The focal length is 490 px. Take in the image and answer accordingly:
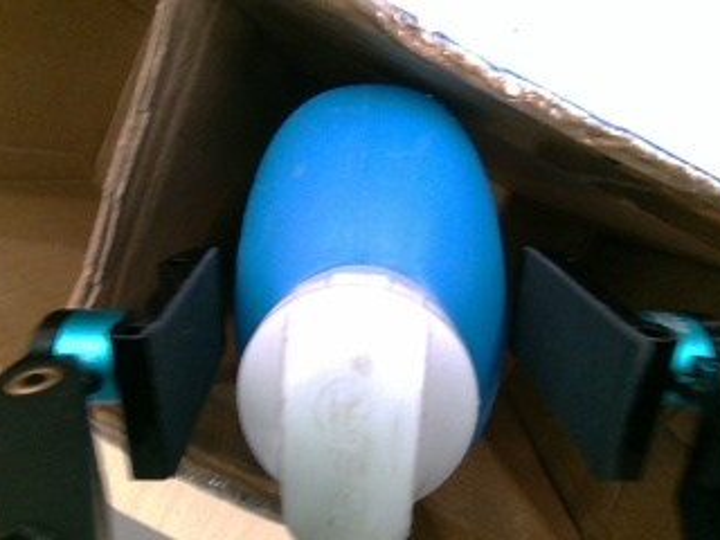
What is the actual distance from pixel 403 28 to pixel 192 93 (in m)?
0.050

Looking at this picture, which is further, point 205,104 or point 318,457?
point 205,104

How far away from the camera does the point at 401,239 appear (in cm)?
8.2

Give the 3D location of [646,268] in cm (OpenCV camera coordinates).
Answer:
(11.8, 0.0, 20.9)

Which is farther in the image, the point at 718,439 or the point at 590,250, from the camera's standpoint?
the point at 590,250

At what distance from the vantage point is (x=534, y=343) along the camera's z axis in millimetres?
100

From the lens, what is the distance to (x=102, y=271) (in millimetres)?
98

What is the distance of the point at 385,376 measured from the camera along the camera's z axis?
63mm

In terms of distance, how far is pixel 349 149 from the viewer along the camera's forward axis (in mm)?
90

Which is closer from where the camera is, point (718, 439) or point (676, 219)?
point (718, 439)

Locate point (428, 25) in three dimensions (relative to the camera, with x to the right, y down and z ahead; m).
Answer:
(0.012, -0.042, 0.084)

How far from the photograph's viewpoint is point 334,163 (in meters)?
0.089

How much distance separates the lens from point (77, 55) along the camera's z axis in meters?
0.202

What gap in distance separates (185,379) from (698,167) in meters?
0.094

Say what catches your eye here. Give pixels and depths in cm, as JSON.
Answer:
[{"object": "blue bottle", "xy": [367, 214], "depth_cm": 8.3}]

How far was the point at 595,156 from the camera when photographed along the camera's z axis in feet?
0.312

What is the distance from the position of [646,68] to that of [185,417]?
0.249 metres
